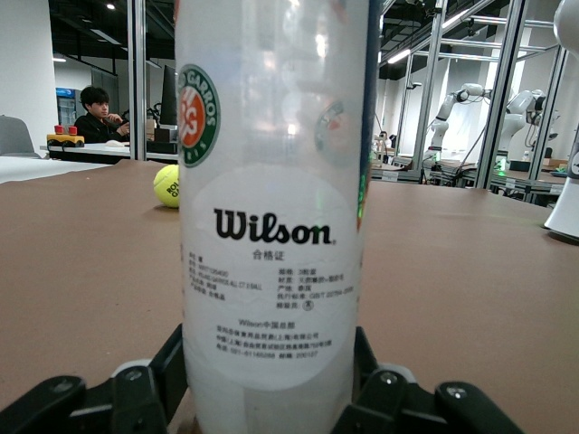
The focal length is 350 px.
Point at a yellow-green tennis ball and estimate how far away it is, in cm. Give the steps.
Pixel: (166, 184)
Edge pixels: (166, 165), (166, 205)
Span in the image = 205 - 165 = 40 px
Physical span ~ 6.4 cm
Distance from the camera = focal length * physical span / span in the image = 350 * 6.4 / 40 = 56.0 cm
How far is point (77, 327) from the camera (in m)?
0.212
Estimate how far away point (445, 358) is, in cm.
21.2
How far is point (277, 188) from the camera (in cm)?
9.8
